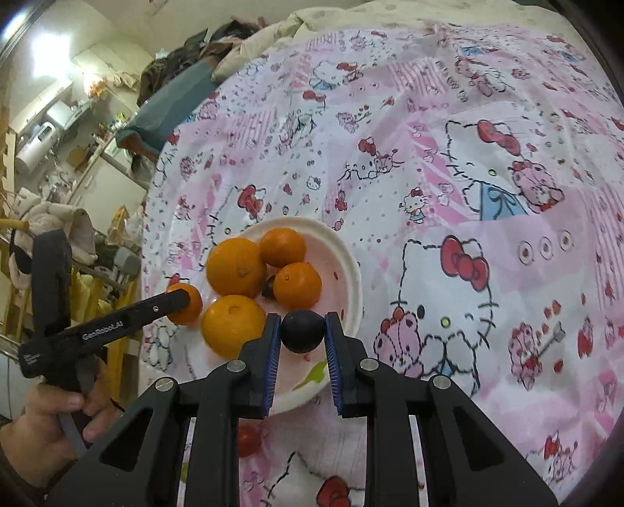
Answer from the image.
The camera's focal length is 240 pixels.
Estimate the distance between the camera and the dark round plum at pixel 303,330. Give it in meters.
0.107

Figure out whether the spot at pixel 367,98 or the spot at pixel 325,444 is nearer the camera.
spot at pixel 325,444

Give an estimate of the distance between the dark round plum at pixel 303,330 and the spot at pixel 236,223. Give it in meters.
0.232

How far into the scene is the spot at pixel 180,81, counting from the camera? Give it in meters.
0.451

